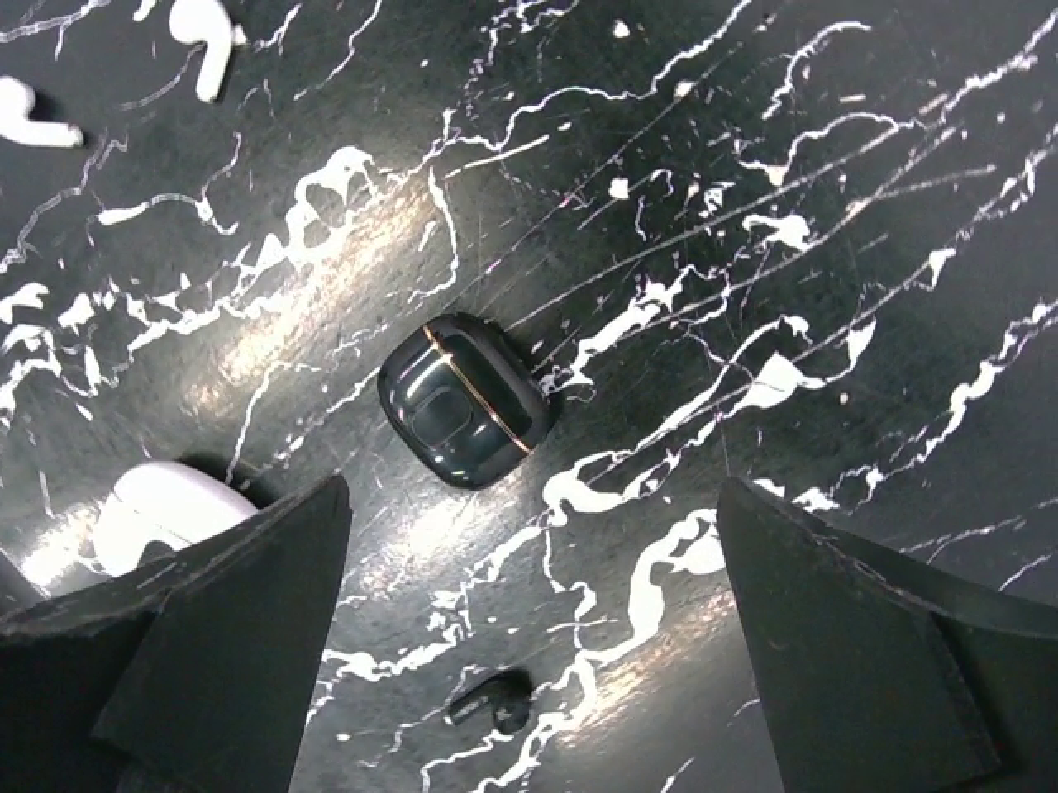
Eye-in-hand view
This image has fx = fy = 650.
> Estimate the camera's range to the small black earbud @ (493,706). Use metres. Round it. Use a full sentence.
From the lens, the small black earbud @ (493,706) is about 0.22 metres away.
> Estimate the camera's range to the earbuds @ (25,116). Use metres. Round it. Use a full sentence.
From the lens, the earbuds @ (25,116) is about 0.22 metres away.
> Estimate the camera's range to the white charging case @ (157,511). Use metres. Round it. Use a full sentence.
From the lens, the white charging case @ (157,511) is about 0.21 metres away.
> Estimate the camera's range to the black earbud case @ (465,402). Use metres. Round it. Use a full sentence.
From the lens, the black earbud case @ (465,402) is about 0.20 metres away.
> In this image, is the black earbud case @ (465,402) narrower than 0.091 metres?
Yes.
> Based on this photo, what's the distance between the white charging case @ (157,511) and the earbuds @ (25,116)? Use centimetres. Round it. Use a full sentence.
The Euclidean distance from the white charging case @ (157,511) to the earbuds @ (25,116) measures 14 centimetres.
